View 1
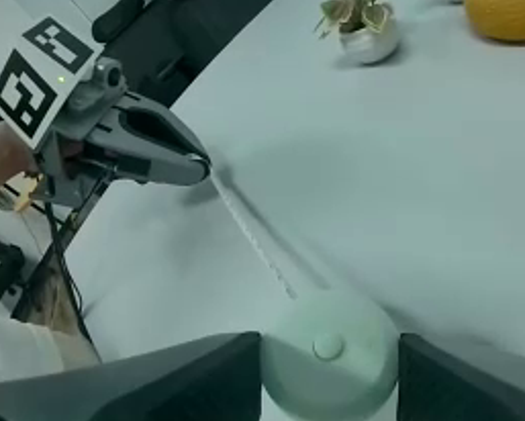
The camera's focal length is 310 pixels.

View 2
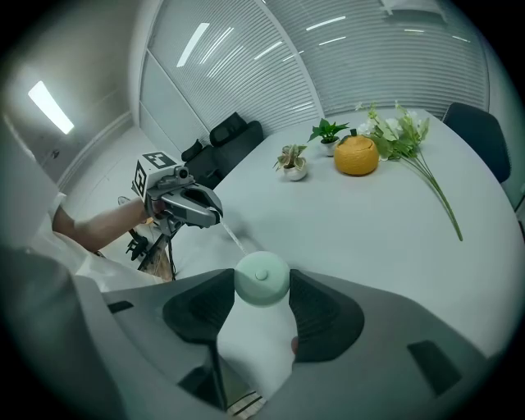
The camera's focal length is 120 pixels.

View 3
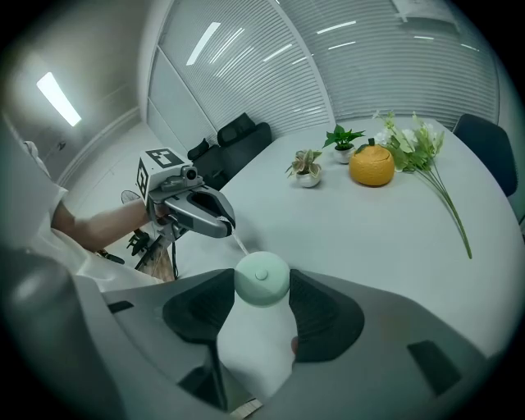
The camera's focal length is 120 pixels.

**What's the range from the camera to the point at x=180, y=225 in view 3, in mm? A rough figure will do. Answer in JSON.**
{"estimate_mm": 163}

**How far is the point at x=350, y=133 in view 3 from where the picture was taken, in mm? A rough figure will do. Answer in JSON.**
{"estimate_mm": 242}

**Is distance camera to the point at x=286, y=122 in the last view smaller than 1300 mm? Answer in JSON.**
{"estimate": true}

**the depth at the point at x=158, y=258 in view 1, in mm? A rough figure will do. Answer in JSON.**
{"estimate_mm": 327}

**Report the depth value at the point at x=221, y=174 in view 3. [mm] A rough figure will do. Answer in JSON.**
{"estimate_mm": 1057}

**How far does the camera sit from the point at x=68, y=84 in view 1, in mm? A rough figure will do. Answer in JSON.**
{"estimate_mm": 207}

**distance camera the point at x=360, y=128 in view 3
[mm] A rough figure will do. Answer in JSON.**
{"estimate_mm": 401}

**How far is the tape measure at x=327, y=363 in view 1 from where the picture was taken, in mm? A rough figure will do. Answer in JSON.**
{"estimate_mm": 101}

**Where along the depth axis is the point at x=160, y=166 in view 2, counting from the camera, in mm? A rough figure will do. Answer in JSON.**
{"estimate_mm": 178}

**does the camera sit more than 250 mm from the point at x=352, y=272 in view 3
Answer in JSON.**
{"estimate": false}

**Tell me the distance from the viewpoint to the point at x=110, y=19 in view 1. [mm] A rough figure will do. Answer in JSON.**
{"estimate_mm": 1324}

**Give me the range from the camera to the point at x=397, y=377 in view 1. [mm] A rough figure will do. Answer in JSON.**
{"estimate_mm": 96}

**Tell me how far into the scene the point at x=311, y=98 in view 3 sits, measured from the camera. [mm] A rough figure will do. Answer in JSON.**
{"estimate_mm": 558}

